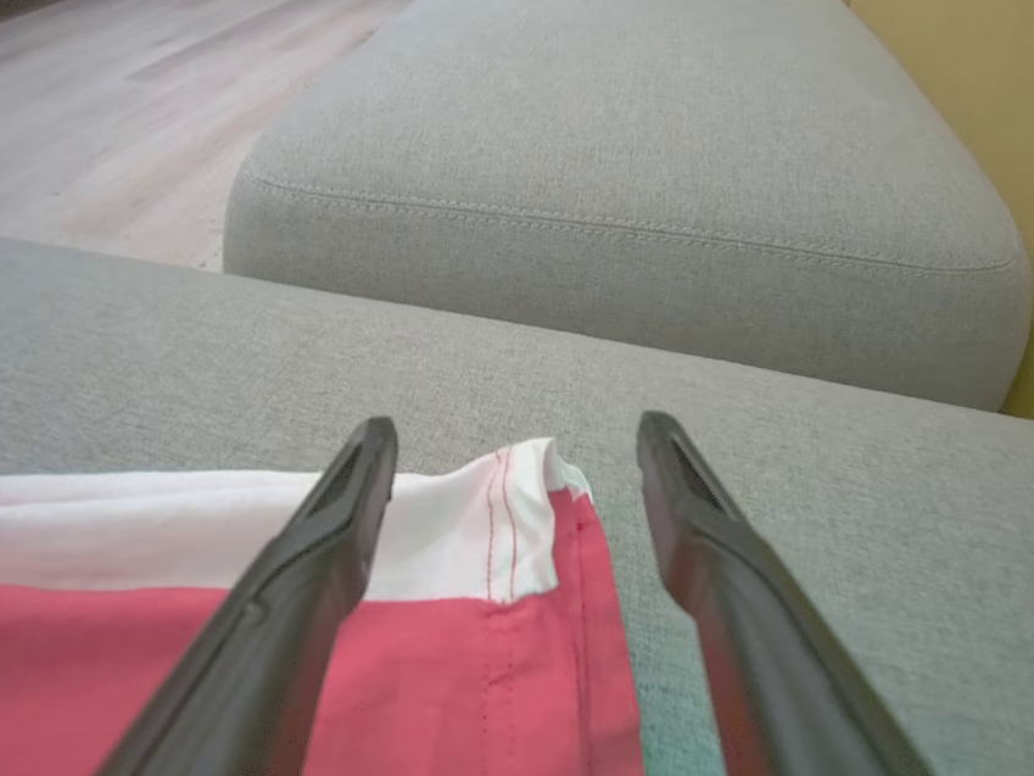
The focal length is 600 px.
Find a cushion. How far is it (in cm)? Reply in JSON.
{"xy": [624, 152], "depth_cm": 39.3}
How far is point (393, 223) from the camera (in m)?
0.392
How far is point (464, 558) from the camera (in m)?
0.149
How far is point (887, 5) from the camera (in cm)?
85.9
